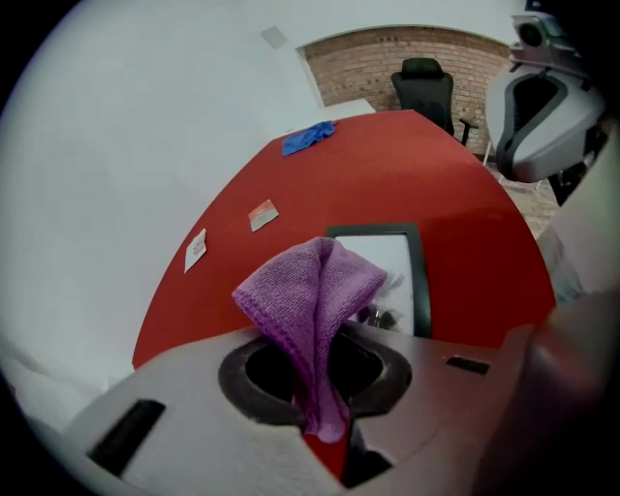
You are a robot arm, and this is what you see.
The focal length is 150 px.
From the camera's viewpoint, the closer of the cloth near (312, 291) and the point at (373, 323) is the cloth near (312, 291).
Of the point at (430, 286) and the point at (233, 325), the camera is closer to the point at (430, 286).
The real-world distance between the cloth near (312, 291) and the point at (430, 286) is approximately 13 cm.
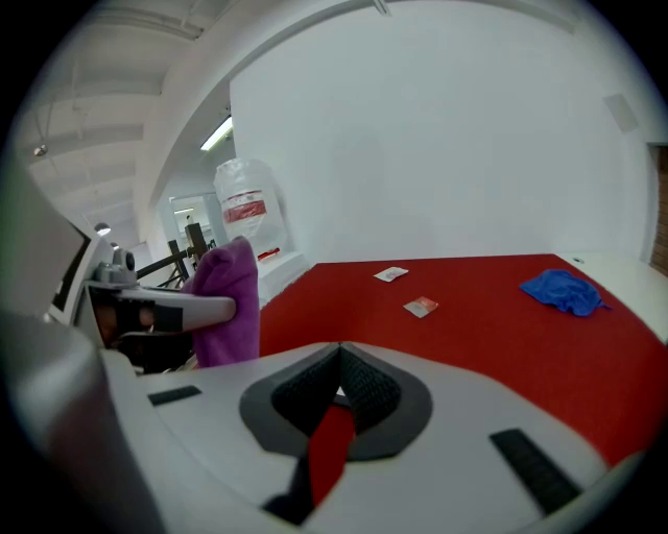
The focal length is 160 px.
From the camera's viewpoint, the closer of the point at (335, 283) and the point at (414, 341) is the point at (414, 341).
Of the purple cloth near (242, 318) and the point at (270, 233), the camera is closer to the purple cloth near (242, 318).
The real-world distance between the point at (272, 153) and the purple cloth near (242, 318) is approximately 88 cm.
